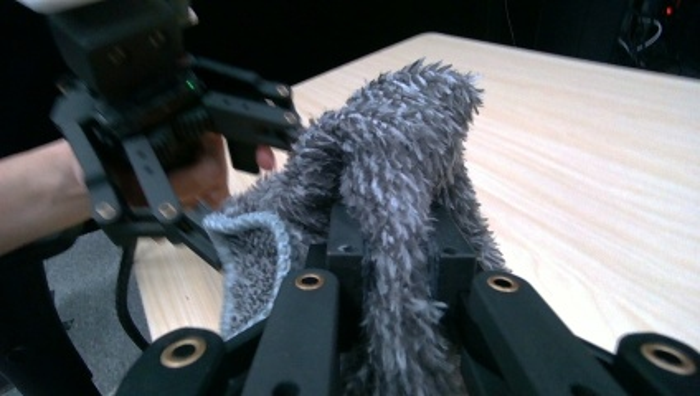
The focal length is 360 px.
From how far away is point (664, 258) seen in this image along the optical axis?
0.242 metres

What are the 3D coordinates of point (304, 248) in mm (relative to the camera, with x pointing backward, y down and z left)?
(-92, 13, 12)

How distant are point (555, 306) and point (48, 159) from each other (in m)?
0.347

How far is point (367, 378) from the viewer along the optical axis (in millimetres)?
73

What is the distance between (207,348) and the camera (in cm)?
5.7

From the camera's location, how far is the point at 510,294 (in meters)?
0.066

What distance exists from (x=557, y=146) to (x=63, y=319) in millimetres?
1493

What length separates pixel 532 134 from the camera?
14.92 inches

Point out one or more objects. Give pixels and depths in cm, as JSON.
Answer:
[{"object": "cover", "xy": [388, 165], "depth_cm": 7.9}]

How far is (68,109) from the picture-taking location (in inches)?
6.26

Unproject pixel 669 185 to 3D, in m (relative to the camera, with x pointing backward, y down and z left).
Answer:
(-0.292, -0.010, -0.262)

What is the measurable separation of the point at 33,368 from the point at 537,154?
0.563m

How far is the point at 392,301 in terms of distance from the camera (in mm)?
70

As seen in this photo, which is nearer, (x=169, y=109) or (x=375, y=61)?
(x=169, y=109)

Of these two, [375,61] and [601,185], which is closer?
[601,185]

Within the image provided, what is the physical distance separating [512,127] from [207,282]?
34.6cm

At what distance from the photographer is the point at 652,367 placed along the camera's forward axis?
0.170 ft

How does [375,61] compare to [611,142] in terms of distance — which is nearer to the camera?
[611,142]
